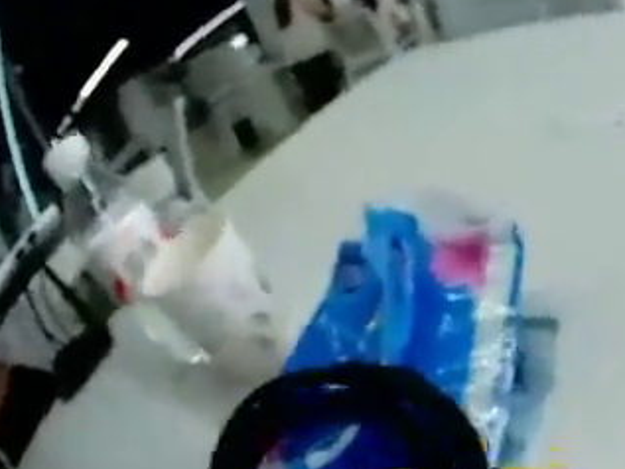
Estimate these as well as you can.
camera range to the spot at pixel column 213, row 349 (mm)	222
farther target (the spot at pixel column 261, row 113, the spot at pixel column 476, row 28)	spot at pixel column 261, row 113
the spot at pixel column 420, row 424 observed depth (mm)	109
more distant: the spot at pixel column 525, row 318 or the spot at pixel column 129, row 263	spot at pixel column 129, row 263
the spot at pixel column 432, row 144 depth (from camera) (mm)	385
